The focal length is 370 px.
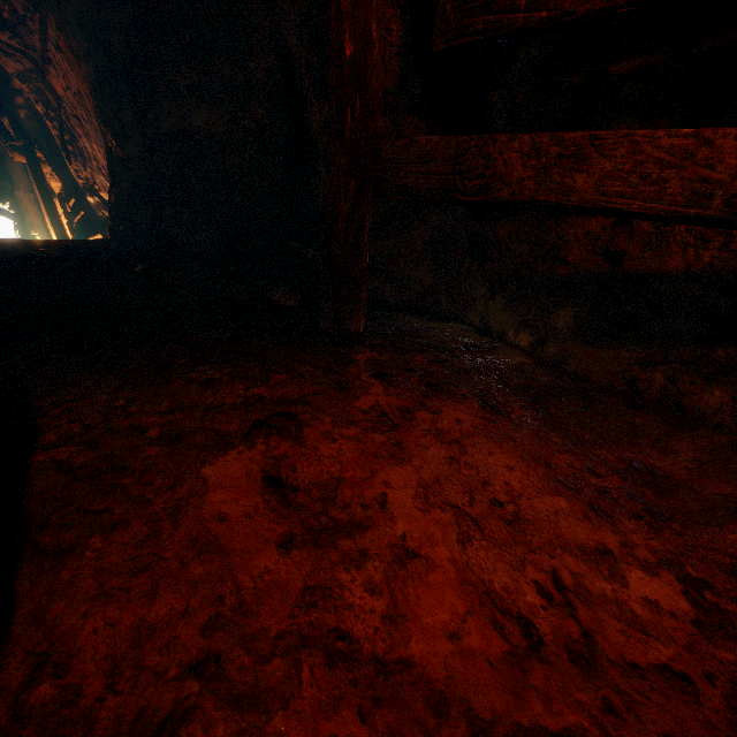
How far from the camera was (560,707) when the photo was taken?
71 centimetres

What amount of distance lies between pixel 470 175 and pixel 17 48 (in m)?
8.39

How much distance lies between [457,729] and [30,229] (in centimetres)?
1251

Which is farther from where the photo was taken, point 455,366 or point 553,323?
point 553,323

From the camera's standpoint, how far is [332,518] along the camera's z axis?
3.23 ft

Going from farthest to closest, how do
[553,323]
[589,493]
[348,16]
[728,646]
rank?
1. [553,323]
2. [348,16]
3. [589,493]
4. [728,646]

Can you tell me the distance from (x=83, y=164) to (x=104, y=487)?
7871 millimetres

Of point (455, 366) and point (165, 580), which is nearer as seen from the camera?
point (165, 580)

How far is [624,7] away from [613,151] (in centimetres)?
37

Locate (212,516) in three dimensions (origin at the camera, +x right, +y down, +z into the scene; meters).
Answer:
(-0.41, 0.39, 0.97)

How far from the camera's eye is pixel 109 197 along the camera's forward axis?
15.3ft

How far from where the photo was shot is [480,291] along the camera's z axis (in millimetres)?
2348

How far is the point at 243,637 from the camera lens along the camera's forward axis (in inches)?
30.6

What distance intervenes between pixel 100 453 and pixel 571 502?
148 centimetres

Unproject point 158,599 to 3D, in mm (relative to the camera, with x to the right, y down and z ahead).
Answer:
(-476, 523, 835)

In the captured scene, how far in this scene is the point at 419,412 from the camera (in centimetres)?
136

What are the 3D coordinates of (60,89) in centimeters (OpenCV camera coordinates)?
(-492, -446, 588)

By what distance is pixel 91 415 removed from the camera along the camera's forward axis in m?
1.33

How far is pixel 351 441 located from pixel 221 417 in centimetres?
45

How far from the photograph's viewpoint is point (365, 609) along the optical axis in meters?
0.81

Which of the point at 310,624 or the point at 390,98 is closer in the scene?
the point at 310,624

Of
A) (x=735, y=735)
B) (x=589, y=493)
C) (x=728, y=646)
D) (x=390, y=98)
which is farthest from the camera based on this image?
(x=390, y=98)

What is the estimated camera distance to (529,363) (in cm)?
198
